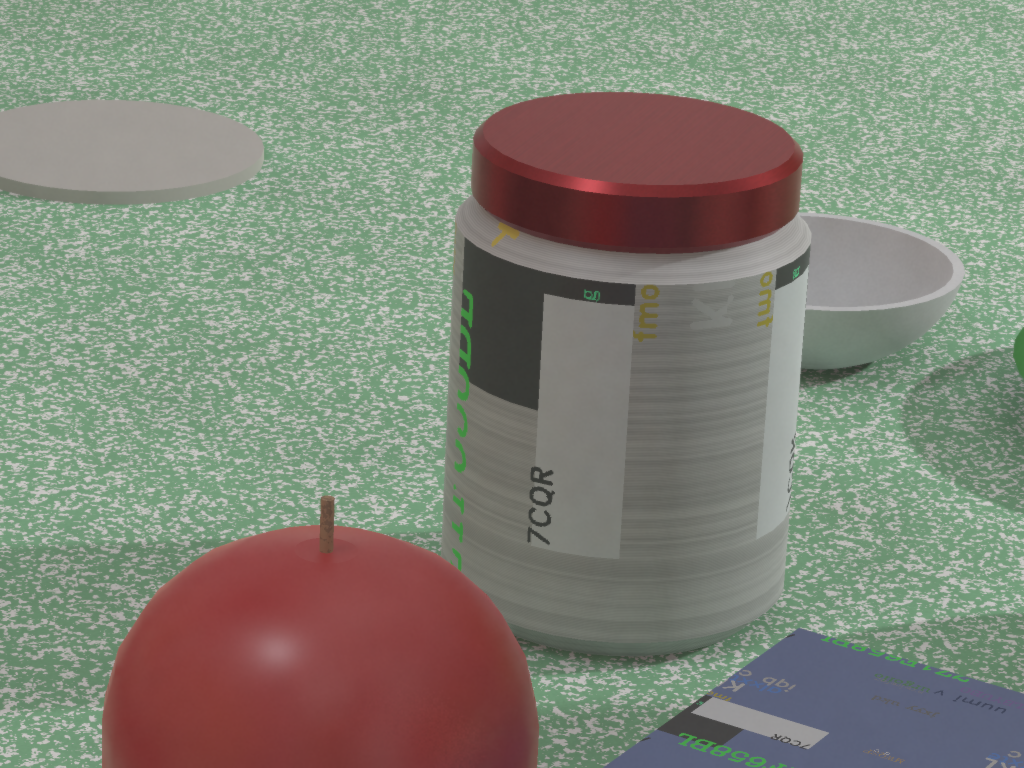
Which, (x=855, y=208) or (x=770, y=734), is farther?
(x=855, y=208)

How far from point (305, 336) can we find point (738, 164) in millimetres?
227

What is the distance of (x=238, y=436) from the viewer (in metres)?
0.90

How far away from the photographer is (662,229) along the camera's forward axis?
0.76 m

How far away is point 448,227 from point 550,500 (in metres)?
0.29

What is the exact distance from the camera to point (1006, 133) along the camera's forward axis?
1.17 m

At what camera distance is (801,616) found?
81.7cm

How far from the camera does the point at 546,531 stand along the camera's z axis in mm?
780

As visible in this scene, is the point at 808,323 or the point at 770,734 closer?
the point at 770,734

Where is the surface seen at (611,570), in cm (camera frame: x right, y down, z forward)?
(2.1, 4.0, 77.9)

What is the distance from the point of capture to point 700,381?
0.77 metres

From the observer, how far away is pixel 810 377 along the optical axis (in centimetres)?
95.8

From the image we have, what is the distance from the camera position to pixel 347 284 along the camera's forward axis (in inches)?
39.74

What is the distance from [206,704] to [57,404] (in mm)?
292

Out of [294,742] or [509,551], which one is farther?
[509,551]

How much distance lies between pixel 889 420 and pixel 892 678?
0.23 metres

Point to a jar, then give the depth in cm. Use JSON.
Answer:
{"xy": [625, 369], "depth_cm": 76.3}

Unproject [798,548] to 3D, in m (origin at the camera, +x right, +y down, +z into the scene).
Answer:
(0.067, 0.038, 0.853)
